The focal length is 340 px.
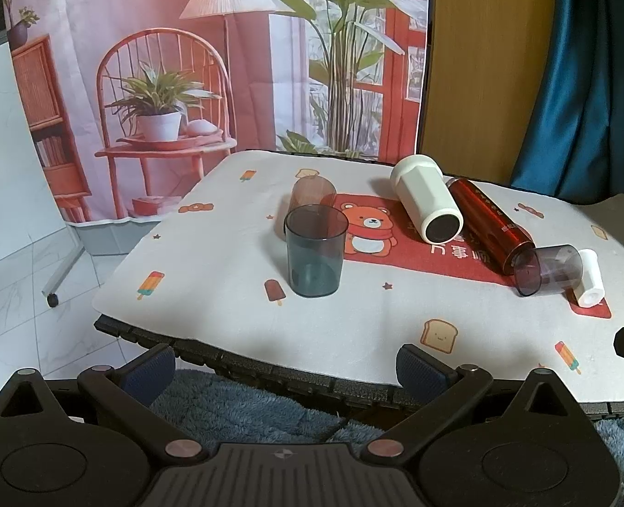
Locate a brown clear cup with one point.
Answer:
(311,192)

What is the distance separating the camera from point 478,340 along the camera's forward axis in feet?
1.17

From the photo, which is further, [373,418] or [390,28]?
[390,28]

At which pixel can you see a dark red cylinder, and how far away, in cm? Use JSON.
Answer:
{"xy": [491, 225], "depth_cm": 45.3}

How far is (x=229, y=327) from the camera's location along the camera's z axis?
36.5cm

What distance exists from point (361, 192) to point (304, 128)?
0.36m

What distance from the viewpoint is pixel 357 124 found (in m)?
0.85

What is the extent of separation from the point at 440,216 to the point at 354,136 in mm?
494

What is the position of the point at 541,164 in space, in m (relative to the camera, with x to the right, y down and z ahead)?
(0.504, -0.195, 0.611)

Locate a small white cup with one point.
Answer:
[592, 278]

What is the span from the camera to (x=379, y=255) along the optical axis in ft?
1.54

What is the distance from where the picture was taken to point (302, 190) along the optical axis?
47.8 centimetres

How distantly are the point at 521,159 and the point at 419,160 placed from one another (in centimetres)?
31.5

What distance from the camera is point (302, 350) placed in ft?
1.14

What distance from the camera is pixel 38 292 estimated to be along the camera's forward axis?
3.358 feet

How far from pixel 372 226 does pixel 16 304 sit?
133.4cm

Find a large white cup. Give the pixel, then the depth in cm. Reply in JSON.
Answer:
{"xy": [426, 200], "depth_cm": 46.6}

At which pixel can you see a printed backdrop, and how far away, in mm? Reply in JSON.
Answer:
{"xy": [198, 69], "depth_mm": 753}

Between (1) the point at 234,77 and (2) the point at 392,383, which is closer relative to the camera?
(2) the point at 392,383

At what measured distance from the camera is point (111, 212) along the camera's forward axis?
1.03 m

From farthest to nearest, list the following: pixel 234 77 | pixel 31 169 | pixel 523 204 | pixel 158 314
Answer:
pixel 31 169, pixel 234 77, pixel 523 204, pixel 158 314

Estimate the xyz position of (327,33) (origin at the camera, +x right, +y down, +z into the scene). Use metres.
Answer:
(0.048, -0.523, 0.699)

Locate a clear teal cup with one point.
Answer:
(314, 255)
